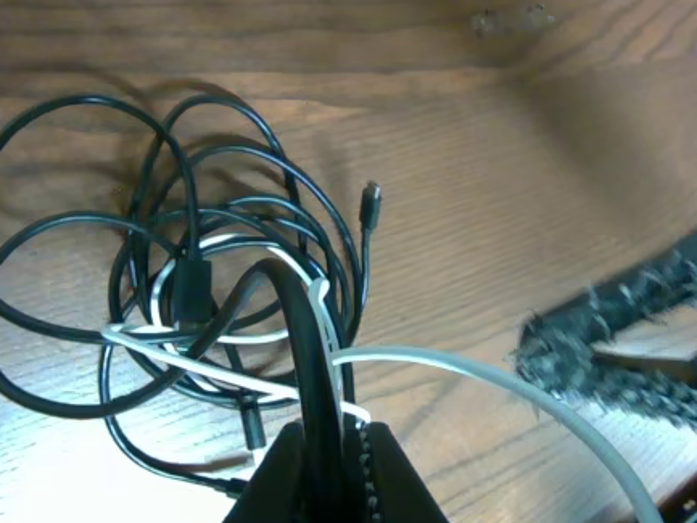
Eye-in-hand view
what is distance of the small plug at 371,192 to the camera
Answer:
Depth: 29.8 cm.
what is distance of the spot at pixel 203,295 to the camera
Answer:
Depth: 24.5 cm.
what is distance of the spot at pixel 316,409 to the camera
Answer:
Depth: 8.3 cm.
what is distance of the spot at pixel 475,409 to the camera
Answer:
Depth: 36.1 cm.
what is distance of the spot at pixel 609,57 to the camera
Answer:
Depth: 42.5 cm.
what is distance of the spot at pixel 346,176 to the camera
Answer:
Depth: 31.2 cm.
